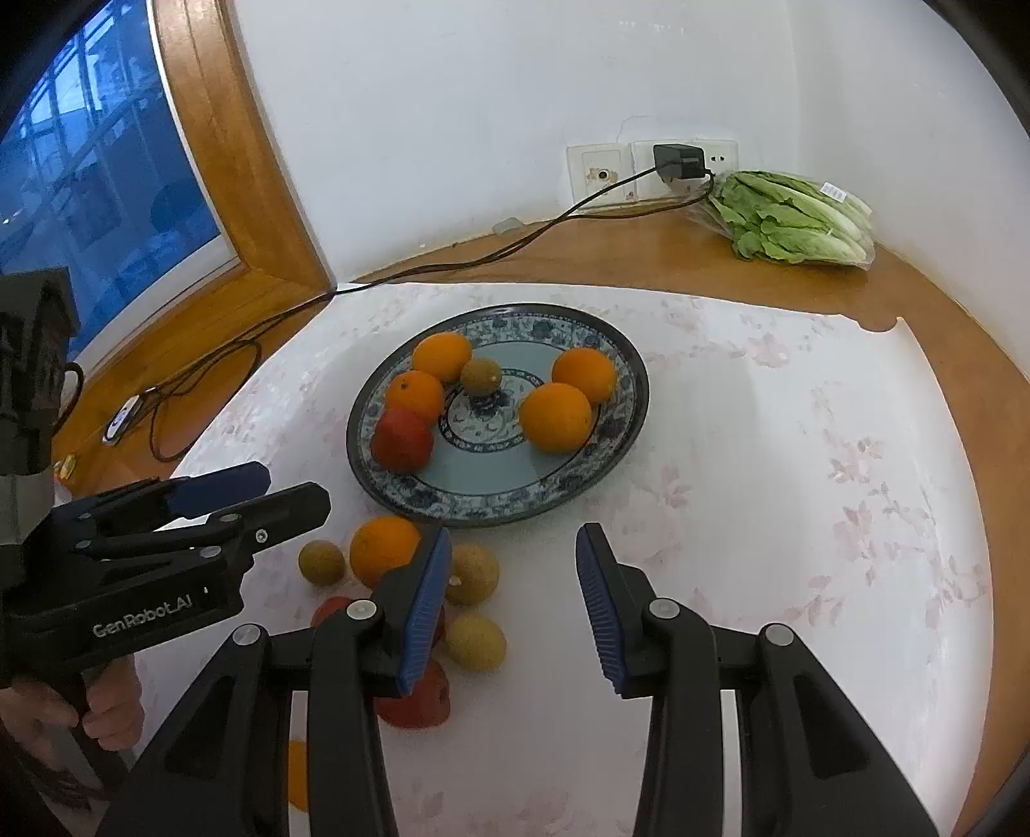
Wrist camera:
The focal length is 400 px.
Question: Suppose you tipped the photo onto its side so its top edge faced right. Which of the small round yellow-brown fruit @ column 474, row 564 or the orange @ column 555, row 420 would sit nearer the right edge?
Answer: the orange

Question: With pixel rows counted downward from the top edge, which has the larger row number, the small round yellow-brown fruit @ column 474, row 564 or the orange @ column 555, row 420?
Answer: the small round yellow-brown fruit

